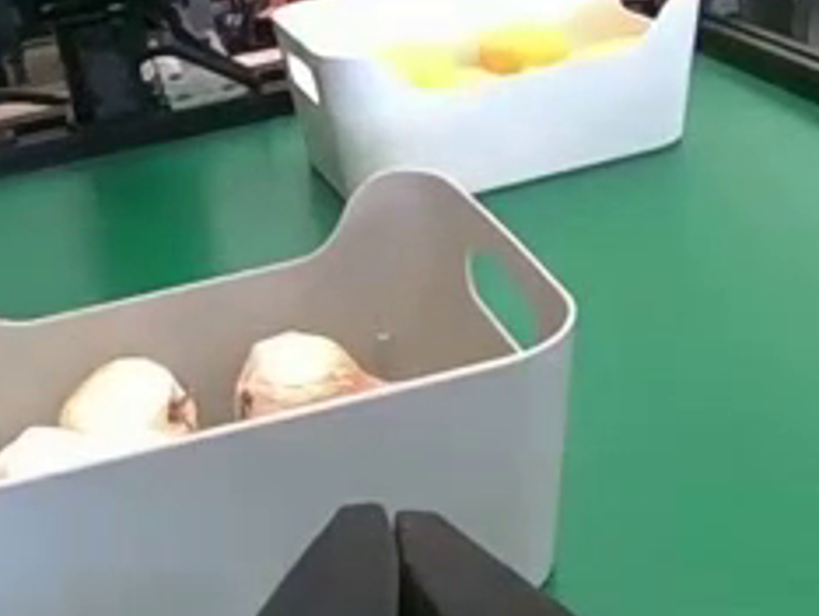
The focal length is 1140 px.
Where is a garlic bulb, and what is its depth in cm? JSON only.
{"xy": [131, 400], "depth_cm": 35.5}
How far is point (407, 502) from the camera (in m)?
0.272
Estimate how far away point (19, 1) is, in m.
0.671
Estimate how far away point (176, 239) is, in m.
0.578
